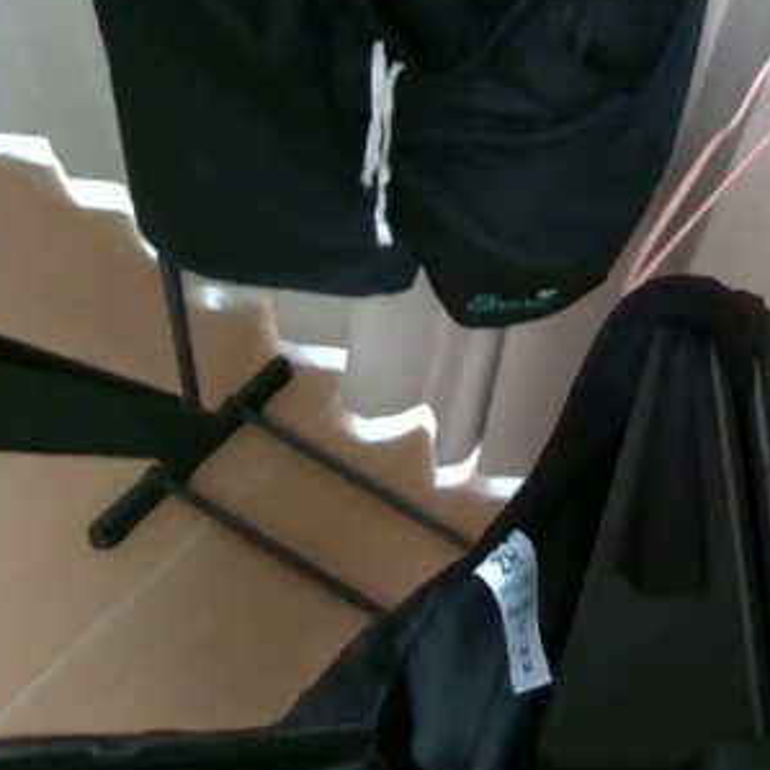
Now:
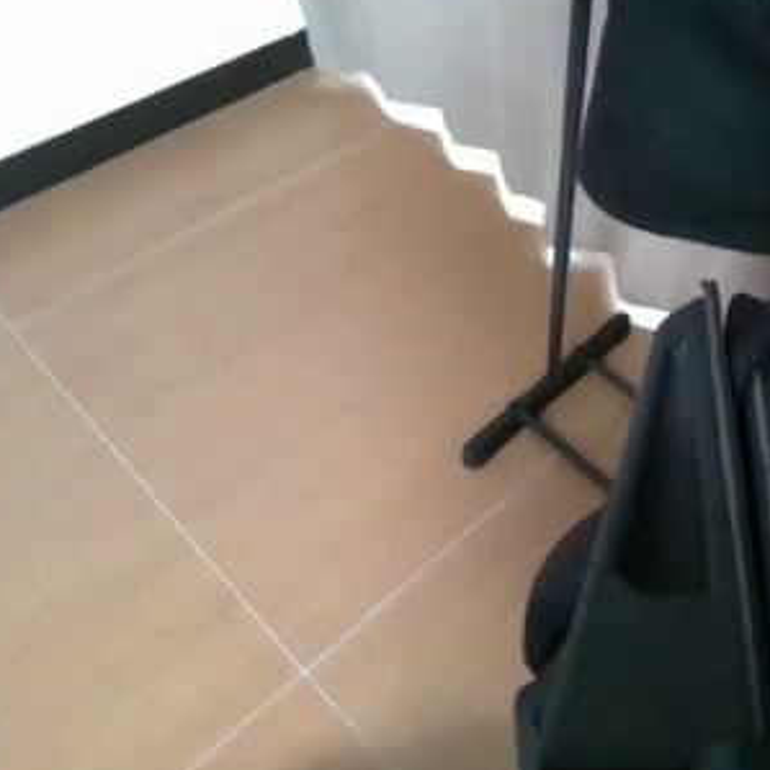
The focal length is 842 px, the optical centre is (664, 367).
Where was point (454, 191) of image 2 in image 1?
[78, 230]
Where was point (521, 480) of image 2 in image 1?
[169, 554]
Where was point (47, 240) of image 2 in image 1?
out of view
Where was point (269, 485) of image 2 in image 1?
out of view
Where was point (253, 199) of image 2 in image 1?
out of view
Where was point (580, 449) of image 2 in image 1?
[239, 512]
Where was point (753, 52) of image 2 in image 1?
[282, 95]
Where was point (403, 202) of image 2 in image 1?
[7, 248]
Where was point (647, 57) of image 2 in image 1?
[168, 100]
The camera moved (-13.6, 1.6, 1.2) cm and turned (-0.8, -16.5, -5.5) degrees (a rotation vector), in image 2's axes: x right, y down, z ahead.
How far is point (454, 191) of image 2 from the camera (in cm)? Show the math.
Same point in image 1: (78, 230)
Lens distortion: too large to triangulate
Depth ≈ 173.5 cm
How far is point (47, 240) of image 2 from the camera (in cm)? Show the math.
Same point in image 1: out of view, so can't triangulate
Depth ≈ 149.5 cm
